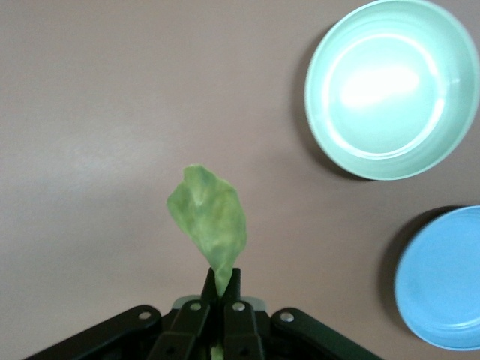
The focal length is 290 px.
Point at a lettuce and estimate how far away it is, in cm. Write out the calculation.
Pixel: (208, 222)
Edge pixels: (183, 169), (236, 259)
Apparent size = sqrt((236 - 183)^2 + (259 - 169)^2) = 104 px
Real size: about 5.2 cm
Depth = focal length * real size / apparent size = 290 * 5.2 / 104 = 14.5 cm
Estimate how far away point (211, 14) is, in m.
0.320
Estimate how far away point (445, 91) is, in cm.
33.2
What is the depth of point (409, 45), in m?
0.325
